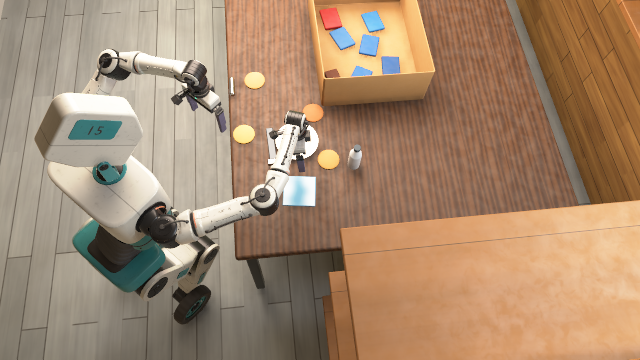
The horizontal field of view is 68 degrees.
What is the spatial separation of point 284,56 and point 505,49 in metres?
1.05

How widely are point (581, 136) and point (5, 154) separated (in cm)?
331.3

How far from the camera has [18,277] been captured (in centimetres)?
242.0

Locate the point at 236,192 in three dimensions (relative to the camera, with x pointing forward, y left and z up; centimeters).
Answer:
(189.0, 33.3, -5.0)

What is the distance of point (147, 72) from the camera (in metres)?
1.50

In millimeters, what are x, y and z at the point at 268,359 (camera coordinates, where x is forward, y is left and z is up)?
(2312, 251, -875)

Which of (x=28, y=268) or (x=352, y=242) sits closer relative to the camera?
(x=352, y=242)

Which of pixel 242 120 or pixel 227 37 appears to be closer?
pixel 242 120

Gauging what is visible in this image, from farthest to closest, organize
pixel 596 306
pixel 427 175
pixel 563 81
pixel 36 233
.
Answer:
pixel 563 81 → pixel 36 233 → pixel 427 175 → pixel 596 306

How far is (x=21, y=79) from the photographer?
290.8cm

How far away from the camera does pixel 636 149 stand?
2350 mm

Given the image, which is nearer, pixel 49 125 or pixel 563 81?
pixel 49 125

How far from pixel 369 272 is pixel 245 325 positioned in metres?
1.41

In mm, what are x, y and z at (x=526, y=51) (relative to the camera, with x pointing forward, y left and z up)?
(3175, -1382, 860)

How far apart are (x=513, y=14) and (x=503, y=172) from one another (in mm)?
1831

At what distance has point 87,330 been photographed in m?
2.33

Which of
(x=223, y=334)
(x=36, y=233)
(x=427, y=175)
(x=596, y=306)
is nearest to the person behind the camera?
(x=596, y=306)

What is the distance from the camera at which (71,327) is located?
233.3 cm

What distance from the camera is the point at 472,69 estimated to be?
2194 millimetres

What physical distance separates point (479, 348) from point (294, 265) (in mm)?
1510

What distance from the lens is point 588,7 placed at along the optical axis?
2.61m

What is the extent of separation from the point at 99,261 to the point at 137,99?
143.6cm

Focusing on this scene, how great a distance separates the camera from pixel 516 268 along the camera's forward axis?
116.8 cm
